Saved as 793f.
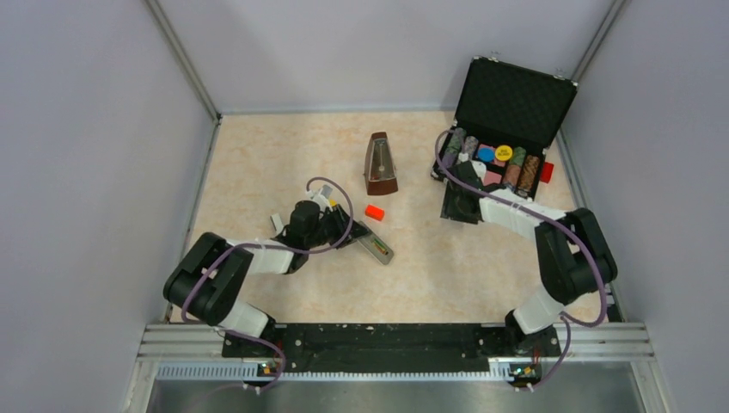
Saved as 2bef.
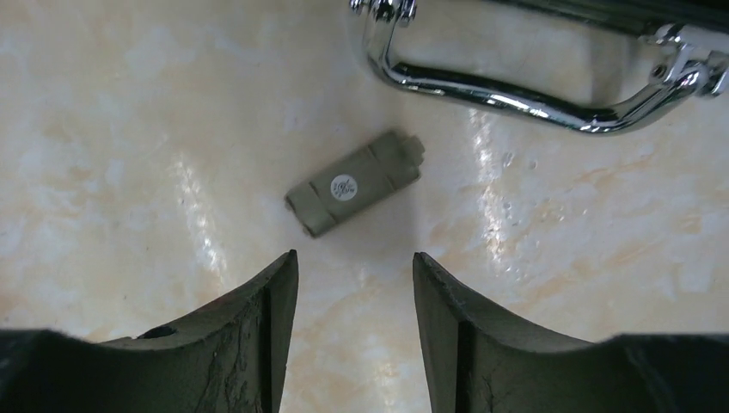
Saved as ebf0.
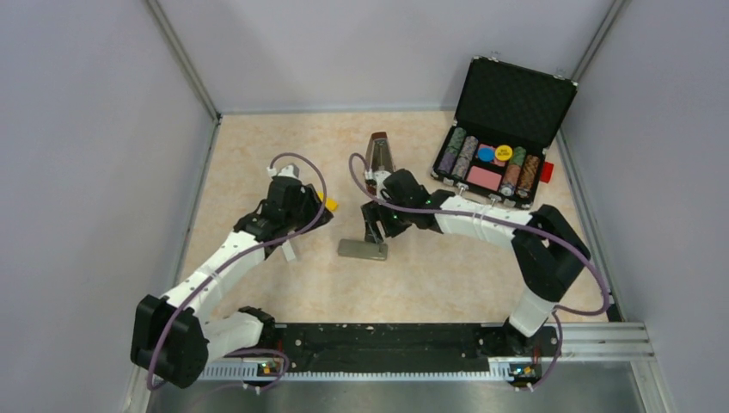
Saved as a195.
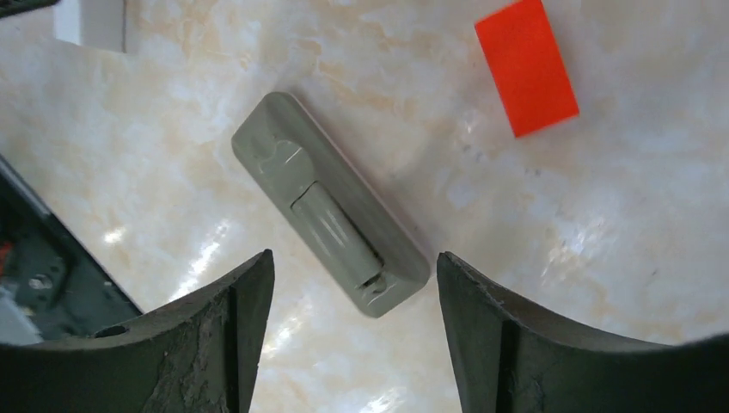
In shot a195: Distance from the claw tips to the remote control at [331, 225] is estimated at 1.9 inches.
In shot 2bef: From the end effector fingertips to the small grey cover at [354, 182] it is 1.3 inches.
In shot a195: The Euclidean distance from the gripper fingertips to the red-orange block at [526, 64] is 4.0 inches.
